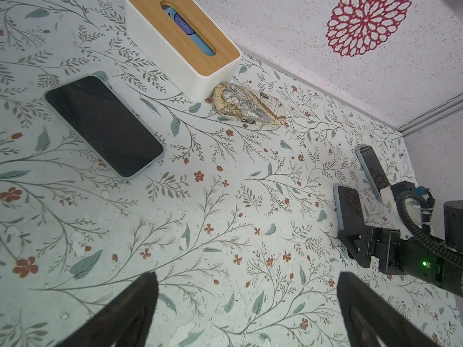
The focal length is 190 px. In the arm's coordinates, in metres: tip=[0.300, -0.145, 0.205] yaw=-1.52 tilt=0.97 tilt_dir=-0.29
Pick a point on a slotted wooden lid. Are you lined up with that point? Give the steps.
Slotted wooden lid: pixel (182, 44)
Where the gripper would land if lowered vertically: (185, 271)
Error right in the image ≈ -0.054 m
Error up in the image ≈ 0.309 m
Image right, in the arm's axes = (cos(yaw), sin(yaw)) = (cos(-1.52), sin(-1.52)) = (0.051, -0.999)
Image up, in the arm's axes = (-sin(yaw), cos(yaw)) = (0.999, 0.051)
Move = error right * image right + error up * image up = -0.054 * (0.051, -0.999) + 0.309 * (0.999, 0.051) = (0.306, 0.070) m
Goal = tip + move = (0.300, -0.145) + (0.306, 0.070) = (0.606, -0.075) m
Length of the move = sqrt(0.306^2 + 0.070^2) = 0.314 m
Lined up (within 0.02 m)? 0.314 >= 0.02, so no
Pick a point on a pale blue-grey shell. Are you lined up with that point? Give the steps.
Pale blue-grey shell: pixel (104, 126)
Where the gripper would land if lowered vertically: (185, 271)
Error right in the image ≈ -0.130 m
Error up in the image ≈ 0.171 m
Image right, in the arm's axes = (cos(yaw), sin(yaw)) = (cos(-1.52), sin(-1.52)) = (0.051, -0.999)
Image up, in the arm's axes = (-sin(yaw), cos(yaw)) = (0.999, 0.051)
Move = error right * image right + error up * image up = -0.130 * (0.051, -0.999) + 0.171 * (0.999, 0.051) = (0.164, 0.139) m
Goal = tip + move = (0.300, -0.145) + (0.164, 0.139) = (0.464, -0.006) m
Length of the move = sqrt(0.164^2 + 0.139^2) = 0.215 m
Lined up (within 0.02 m)? 0.215 >= 0.02, so no
